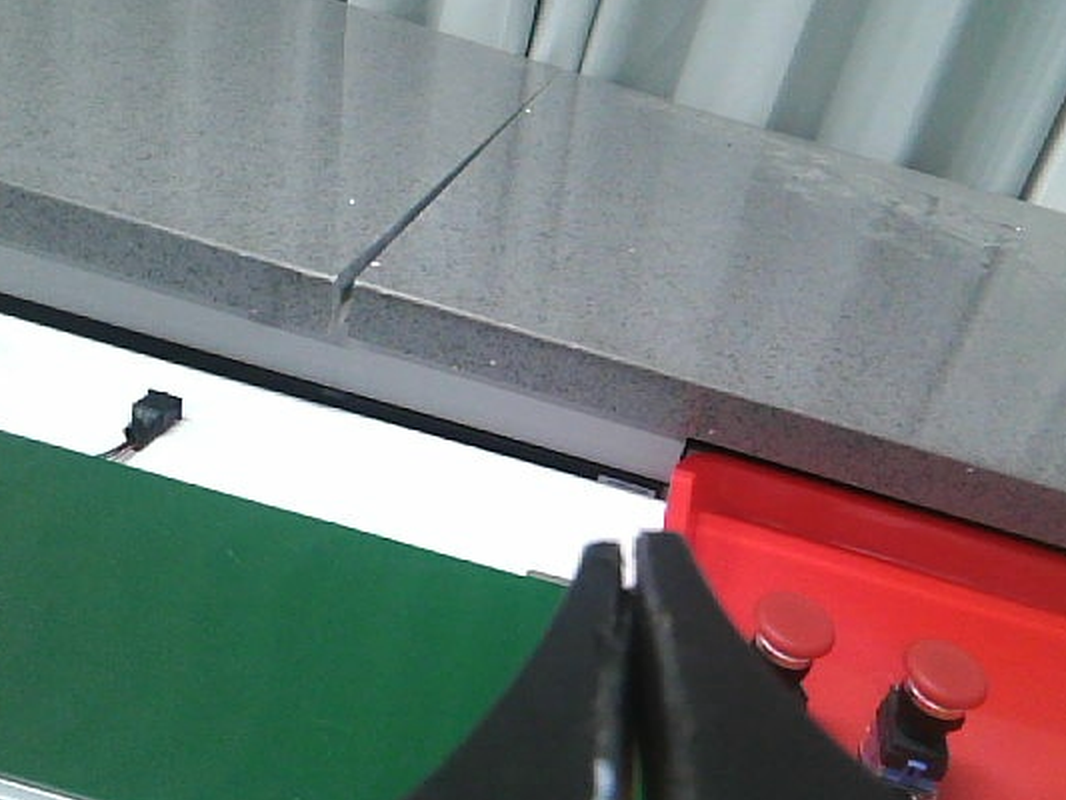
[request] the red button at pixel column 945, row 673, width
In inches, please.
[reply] 1.4 inches
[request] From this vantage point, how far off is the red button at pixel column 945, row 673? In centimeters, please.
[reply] 43.1 centimeters
